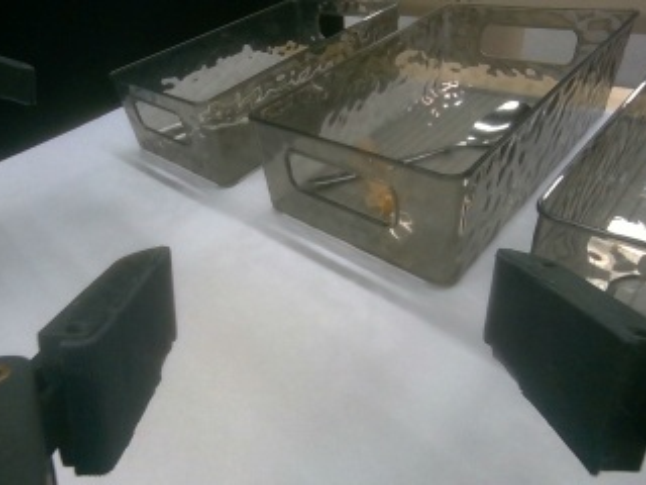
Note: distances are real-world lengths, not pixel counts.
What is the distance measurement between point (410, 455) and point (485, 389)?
48 mm

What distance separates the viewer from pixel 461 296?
25.2cm

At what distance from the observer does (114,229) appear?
338mm

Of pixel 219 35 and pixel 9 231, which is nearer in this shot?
pixel 9 231

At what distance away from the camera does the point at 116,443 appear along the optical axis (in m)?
0.066

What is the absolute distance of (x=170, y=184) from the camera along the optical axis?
1.244 ft

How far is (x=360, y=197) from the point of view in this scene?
31.7 cm

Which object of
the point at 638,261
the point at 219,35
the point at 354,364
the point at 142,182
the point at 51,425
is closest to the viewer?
the point at 51,425

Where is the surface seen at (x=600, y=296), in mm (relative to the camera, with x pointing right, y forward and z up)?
(48, 79, -9)

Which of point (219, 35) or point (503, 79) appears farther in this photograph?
point (219, 35)

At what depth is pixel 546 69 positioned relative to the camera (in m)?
0.398

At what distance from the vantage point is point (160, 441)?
203 mm

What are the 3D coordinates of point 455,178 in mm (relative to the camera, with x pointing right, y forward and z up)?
(60, 207, 29)

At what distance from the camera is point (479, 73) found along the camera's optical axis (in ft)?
1.437

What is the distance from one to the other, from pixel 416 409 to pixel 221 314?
0.123 m

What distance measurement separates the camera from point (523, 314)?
0.287 feet

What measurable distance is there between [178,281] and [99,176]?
0.191 meters

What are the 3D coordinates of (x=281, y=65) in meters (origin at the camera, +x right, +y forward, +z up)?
(-0.034, 0.358, 0.145)

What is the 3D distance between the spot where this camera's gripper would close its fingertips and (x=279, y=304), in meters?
0.154

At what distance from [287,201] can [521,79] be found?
26.1cm

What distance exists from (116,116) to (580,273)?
20.13 inches

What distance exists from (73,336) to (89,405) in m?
0.011

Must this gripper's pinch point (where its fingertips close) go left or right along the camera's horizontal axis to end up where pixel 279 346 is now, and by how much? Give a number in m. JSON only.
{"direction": "left", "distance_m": 0.024}

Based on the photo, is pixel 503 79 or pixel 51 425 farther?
pixel 503 79

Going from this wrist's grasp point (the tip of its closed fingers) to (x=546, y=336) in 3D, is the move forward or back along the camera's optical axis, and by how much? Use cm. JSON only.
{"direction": "back", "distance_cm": 3.0}

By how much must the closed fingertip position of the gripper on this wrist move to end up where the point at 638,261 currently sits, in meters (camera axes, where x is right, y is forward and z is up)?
(0.111, 0.051, 0.002)

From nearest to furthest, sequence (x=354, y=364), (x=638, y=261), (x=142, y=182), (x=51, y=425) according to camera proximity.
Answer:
(x=51, y=425) < (x=638, y=261) < (x=354, y=364) < (x=142, y=182)
